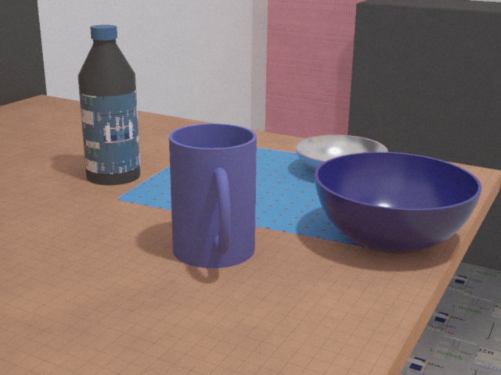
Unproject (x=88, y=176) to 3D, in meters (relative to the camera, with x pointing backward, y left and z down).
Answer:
(-0.811, 0.195, -0.013)

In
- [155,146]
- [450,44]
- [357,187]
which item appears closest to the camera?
[357,187]

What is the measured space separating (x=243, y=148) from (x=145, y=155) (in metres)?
0.352

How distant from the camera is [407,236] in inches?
23.44

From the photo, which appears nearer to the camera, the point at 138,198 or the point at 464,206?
the point at 464,206

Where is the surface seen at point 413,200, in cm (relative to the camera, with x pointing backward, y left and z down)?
(-71.3, -17.3, 1.4)

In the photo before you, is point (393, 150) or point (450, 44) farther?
point (393, 150)

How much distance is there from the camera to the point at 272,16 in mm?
2607

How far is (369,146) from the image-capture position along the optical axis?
2.862 ft

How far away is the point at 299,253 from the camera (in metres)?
0.642

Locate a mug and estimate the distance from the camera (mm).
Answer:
(201, 191), 586 mm

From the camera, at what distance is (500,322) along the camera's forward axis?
6.354 feet

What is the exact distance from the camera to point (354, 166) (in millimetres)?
719

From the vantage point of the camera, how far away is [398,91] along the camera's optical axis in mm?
2192

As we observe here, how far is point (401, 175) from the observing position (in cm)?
72.2

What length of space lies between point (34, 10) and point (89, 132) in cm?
48.8

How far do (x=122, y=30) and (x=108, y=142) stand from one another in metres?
2.214

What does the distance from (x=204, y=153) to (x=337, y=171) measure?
0.616ft
